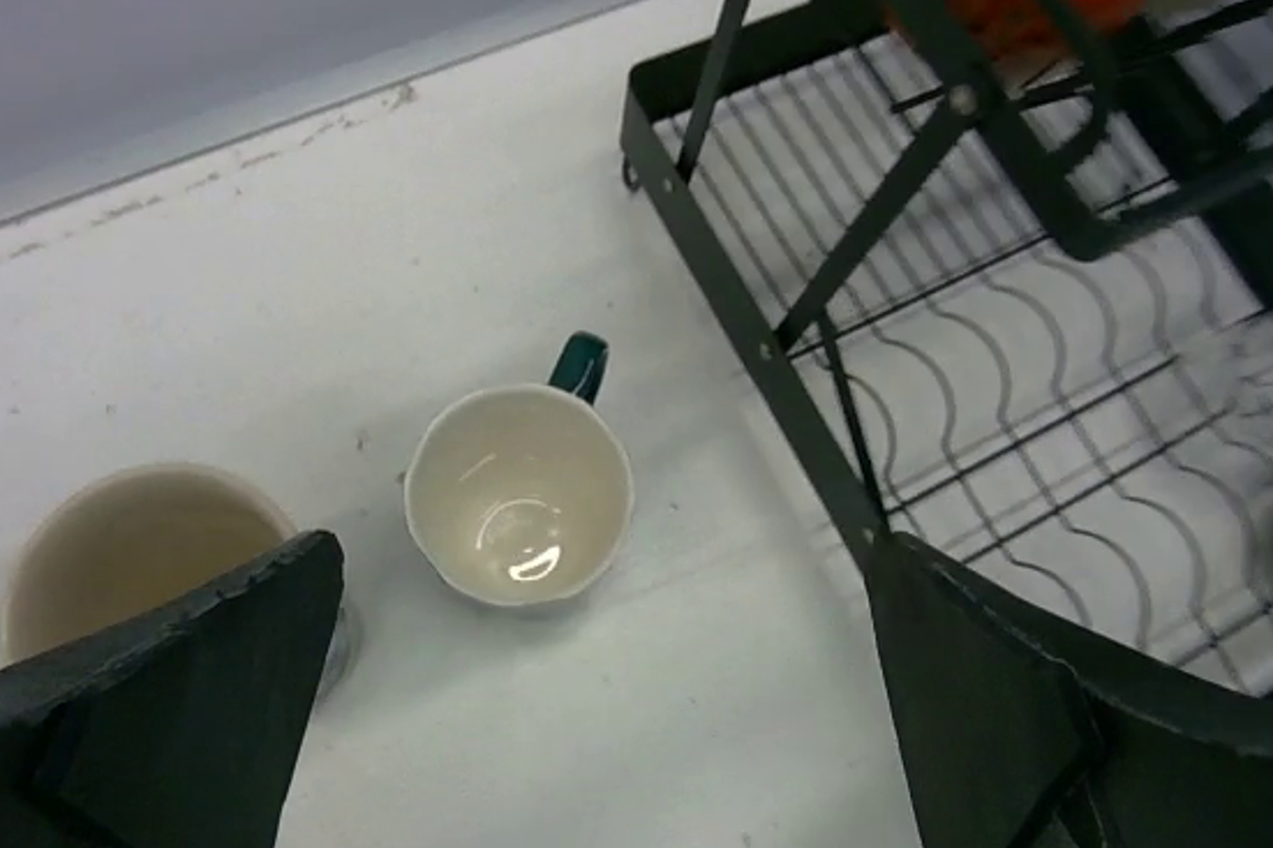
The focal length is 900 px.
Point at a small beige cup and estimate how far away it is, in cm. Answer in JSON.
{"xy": [146, 534], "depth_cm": 29.9}
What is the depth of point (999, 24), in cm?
25.4
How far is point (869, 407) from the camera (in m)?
0.445
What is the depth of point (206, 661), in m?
0.102
